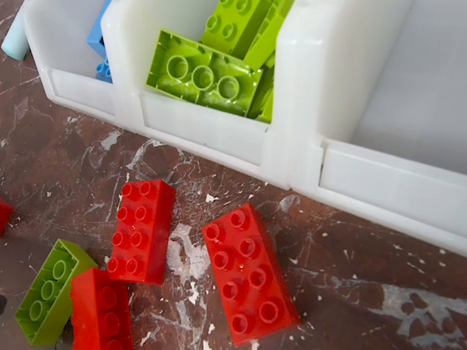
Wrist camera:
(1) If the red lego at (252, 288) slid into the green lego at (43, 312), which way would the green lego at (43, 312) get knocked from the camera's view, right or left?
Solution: left
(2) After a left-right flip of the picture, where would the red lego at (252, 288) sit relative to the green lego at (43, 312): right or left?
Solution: left
